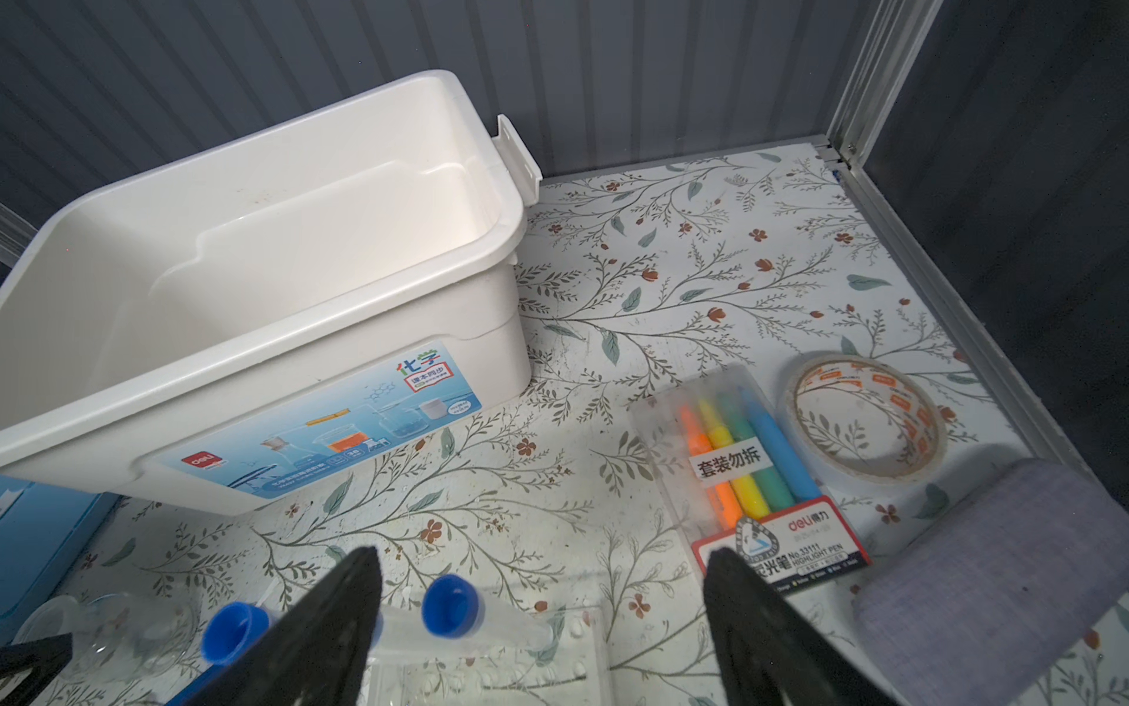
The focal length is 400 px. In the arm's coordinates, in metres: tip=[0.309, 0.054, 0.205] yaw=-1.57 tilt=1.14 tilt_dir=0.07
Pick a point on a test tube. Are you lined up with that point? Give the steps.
Test tube: at (464, 613)
Where the gripper would land if lowered vertically: (589, 634)
Offset right in the picture: about -0.028 m
Offset up in the picture: about -0.005 m (as if seen from straight overhead; perspective puts the point's pixel above the landing spot)
Picture right, in the arm's axes = (cos(yaw), sin(yaw)) = (cos(-1.57), sin(-1.57)) = (0.001, -1.000)
Picture up, in the arm's axes = (-sin(yaw), cos(yaw)) = (1.000, 0.001)
Move = offset right * picture right + offset up * picture up = -0.028 * (0.001, -1.000) + (-0.005) * (1.000, 0.001) = (-0.005, 0.028) m
Target = tip + move = (0.309, 0.054) + (-0.005, 0.028) = (0.304, 0.082) m
Length of the move = sqrt((-0.005)^2 + 0.028^2) = 0.028 m
Lined up (within 0.02 m)? 0.028 >= 0.02, so no
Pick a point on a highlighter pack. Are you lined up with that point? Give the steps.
Highlighter pack: at (747, 501)
Where the gripper would land if lowered vertically: (589, 634)
Offset right in the picture: about 0.108 m
Offset up in the picture: about 0.063 m
Picture right, in the arm's axes = (cos(yaw), sin(yaw)) = (cos(-1.57), sin(-1.57)) = (0.001, -1.000)
Picture up, in the arm's axes = (-sin(yaw), cos(yaw)) = (1.000, 0.001)
Move = offset right * picture right + offset up * picture up = 0.108 * (0.001, -1.000) + 0.063 * (1.000, 0.001) = (0.063, -0.108) m
Target = tip + move = (0.309, 0.054) + (0.063, -0.108) = (0.372, -0.054) m
Length of the move = sqrt(0.063^2 + (-0.108)^2) = 0.125 m
Lined up (within 0.02 m)? 0.125 >= 0.02, so no
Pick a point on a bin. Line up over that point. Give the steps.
Bin: at (154, 297)
Where the gripper would land if lowered vertically: (589, 634)
Offset right in the picture: about -0.353 m
Offset up in the picture: about 0.227 m
Picture right, in the arm's axes = (cos(yaw), sin(yaw)) = (cos(-1.57), sin(-1.57)) = (0.001, -1.000)
Picture up, in the arm's axes = (-sin(yaw), cos(yaw)) = (1.000, 0.001)
Move = offset right * picture right + offset up * picture up = -0.353 * (0.001, -1.000) + 0.227 * (1.000, 0.001) = (0.227, 0.353) m
Target = tip + move = (0.309, 0.054) + (0.227, 0.353) = (0.536, 0.407) m
Length of the move = sqrt(0.227^2 + 0.353^2) = 0.420 m
Lined up before the move (within 0.02 m)? 0.420 >= 0.02, so no
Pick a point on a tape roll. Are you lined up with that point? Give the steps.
Tape roll: at (864, 425)
Where the gripper would land if lowered vertically: (589, 634)
Offset right in the picture: about 0.207 m
Offset up in the picture: about 0.111 m
Picture right, in the arm's axes = (cos(yaw), sin(yaw)) = (cos(-1.57), sin(-1.57)) = (0.001, -1.000)
Picture up, in the arm's axes = (-sin(yaw), cos(yaw)) = (1.000, 0.001)
Move = offset right * picture right + offset up * picture up = 0.207 * (0.001, -1.000) + 0.111 * (1.000, 0.001) = (0.111, -0.207) m
Target = tip + move = (0.309, 0.054) + (0.111, -0.207) = (0.420, -0.153) m
Length of the move = sqrt(0.111^2 + (-0.207)^2) = 0.235 m
Lined up (within 0.02 m)? 0.235 >= 0.02, so no
